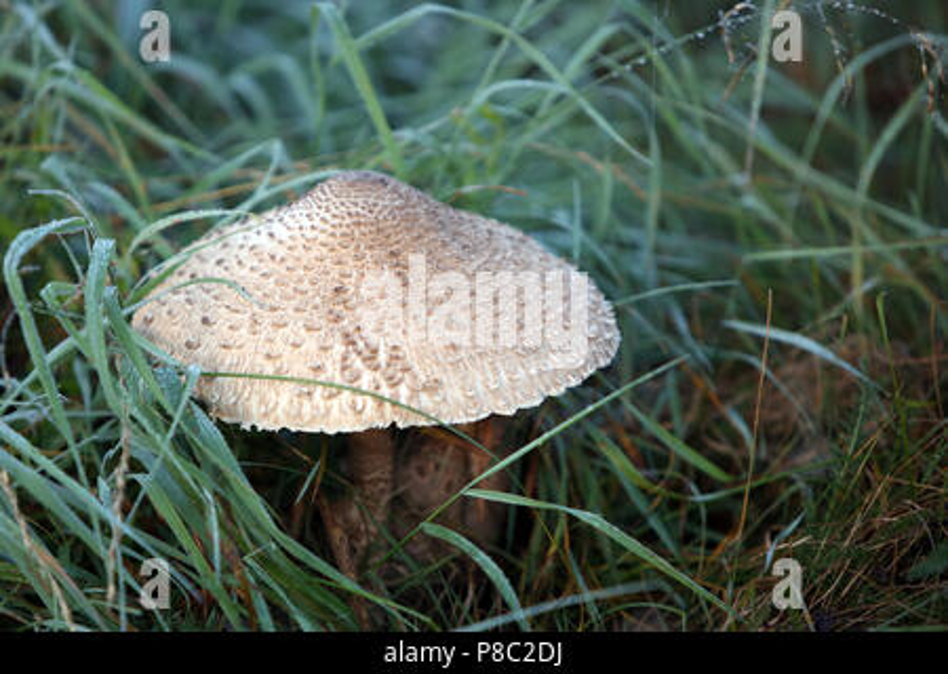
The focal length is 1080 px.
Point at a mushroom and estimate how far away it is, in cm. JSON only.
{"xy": [378, 331], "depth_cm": 32.8}
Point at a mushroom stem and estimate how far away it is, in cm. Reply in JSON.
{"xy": [373, 472], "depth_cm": 38.5}
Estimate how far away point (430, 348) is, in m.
0.328
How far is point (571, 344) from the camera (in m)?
0.345
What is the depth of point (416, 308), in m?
0.336
